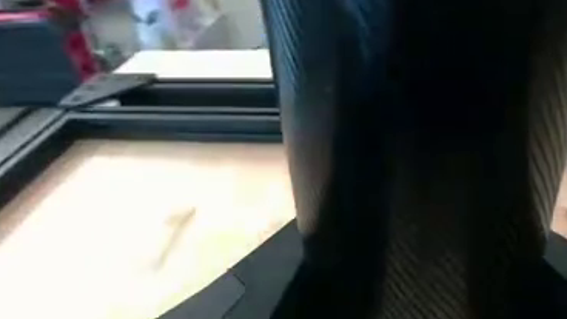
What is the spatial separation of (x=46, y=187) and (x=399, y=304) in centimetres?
41.0

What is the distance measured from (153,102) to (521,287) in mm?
481

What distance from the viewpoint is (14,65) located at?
220.9 centimetres

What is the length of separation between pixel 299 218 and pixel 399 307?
0.021m

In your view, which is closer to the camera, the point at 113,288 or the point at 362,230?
the point at 362,230

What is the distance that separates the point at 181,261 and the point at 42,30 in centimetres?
203.6

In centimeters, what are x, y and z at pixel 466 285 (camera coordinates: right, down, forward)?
(2.6, 1.8, 6.8)

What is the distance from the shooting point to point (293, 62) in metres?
0.061

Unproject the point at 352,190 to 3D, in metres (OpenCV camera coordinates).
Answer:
(0.009, 0.004, 0.064)

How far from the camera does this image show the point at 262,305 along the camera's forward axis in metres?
0.067

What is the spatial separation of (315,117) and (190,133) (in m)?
0.388

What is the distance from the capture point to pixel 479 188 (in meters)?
0.059

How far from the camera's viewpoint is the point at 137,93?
517 mm

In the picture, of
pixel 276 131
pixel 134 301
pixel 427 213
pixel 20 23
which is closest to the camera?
pixel 427 213

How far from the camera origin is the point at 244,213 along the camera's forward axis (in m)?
0.358

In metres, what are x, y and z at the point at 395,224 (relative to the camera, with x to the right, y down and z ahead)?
(0.015, 0.008, 0.064)

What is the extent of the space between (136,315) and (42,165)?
209 millimetres

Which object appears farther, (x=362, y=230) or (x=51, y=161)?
(x=51, y=161)

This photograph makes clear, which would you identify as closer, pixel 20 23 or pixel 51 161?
pixel 51 161

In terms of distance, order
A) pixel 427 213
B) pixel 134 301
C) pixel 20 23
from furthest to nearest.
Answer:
pixel 20 23
pixel 134 301
pixel 427 213

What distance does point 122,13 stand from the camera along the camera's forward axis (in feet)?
7.906

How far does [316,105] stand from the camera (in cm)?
6.1

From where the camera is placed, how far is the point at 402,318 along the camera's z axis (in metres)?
0.072
